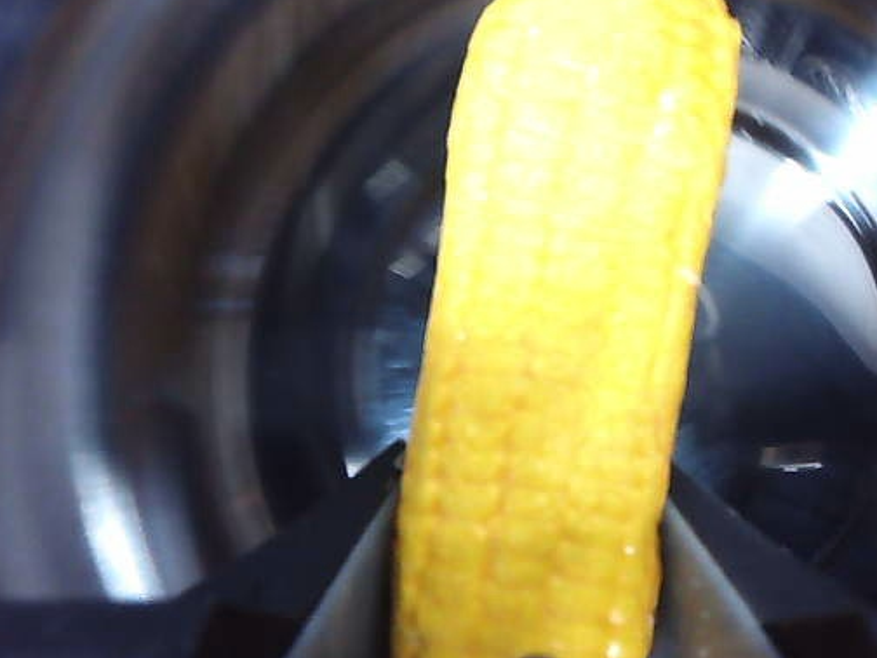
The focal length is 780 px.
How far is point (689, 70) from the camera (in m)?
0.100
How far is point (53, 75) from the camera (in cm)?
13.5
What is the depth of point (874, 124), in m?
0.175
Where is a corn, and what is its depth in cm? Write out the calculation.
Location: (590, 127)
Endpoints: (428, 322), (686, 362)
Apparent size = √((686 - 428)² + (362 - 322)²) = 261 px
Physical size ≈ 3.3 cm
Depth = focal length × physical size / apparent size = 780 × 3.3 / 261 = 9.9 cm
